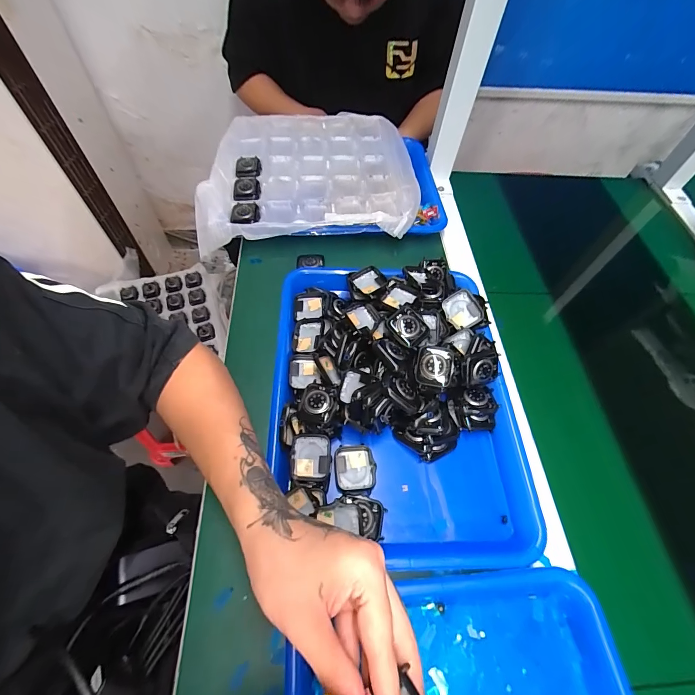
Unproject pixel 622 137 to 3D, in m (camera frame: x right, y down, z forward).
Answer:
(0.900, -0.688, 1.136)

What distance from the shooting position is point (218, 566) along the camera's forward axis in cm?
30.5

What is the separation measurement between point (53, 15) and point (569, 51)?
1.350 meters

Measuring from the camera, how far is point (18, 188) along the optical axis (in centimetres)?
88.9

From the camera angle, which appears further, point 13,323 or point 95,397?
point 95,397

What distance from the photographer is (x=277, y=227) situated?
0.468 m

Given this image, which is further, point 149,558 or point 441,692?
point 149,558

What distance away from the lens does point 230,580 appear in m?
0.300

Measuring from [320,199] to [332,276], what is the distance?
131 millimetres

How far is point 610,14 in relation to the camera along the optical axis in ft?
2.902

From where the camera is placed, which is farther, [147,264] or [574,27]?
[147,264]

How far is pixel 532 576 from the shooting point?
288 mm

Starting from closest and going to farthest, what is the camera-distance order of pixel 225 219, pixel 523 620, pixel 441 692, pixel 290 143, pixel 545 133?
pixel 441 692
pixel 523 620
pixel 225 219
pixel 290 143
pixel 545 133

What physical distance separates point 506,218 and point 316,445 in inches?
25.50

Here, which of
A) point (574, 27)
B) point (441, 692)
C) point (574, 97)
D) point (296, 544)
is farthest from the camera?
point (574, 97)

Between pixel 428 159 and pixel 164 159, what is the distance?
104.8 centimetres

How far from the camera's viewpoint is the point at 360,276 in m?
0.429

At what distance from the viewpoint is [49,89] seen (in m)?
0.844

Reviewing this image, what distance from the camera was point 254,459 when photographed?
10.55 inches

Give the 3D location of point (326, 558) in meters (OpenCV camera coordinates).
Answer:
(-0.013, 0.127, 0.209)

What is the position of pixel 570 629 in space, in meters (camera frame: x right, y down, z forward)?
(0.184, 0.233, 0.286)

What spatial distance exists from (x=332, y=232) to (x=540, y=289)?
59.9 centimetres

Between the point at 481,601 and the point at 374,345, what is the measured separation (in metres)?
0.242
